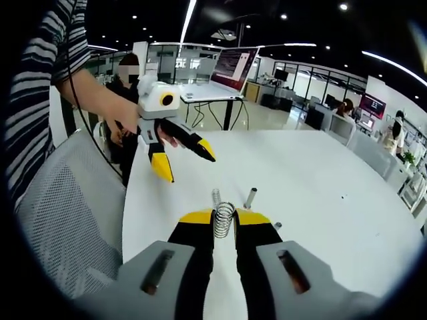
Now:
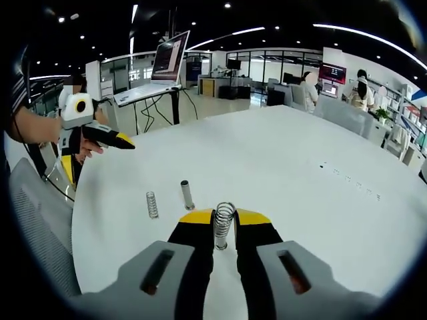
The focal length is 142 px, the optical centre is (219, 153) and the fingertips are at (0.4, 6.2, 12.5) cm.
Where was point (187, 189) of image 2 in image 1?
[253, 194]
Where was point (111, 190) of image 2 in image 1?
[176, 180]
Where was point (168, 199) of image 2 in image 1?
[230, 197]
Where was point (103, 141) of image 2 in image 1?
[182, 140]
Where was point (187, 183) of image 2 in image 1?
[256, 190]
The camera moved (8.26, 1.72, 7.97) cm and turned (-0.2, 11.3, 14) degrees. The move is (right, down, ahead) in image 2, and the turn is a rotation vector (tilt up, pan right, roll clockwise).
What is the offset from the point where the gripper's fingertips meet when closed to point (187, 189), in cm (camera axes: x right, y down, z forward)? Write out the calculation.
Same point in image 1: (253, 194)
Lens distortion: too large to triangulate
Depth by eye: about 21.0 cm
Right of the camera: about -4.9 cm
Down from the camera: about 5.5 cm
Offset = (right, down, depth) - fingertips = (-4.9, 5.5, 21.0) - (0.4, 6.2, 12.5) = (-5.3, -0.7, 8.5) cm
Between the fingers? no
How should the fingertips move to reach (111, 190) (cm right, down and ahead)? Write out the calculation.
Same point in image 1: (176, 180)
Lens distortion: too large to triangulate
Depth by eye: about 23.8 cm
Right of the camera: about -23.9 cm
Down from the camera: about 8.2 cm
Offset = (right, down, depth) - fingertips = (-23.9, 8.2, 23.8) - (0.4, 6.2, 12.5) = (-24.3, 2.0, 11.3) cm
Between the fingers? no
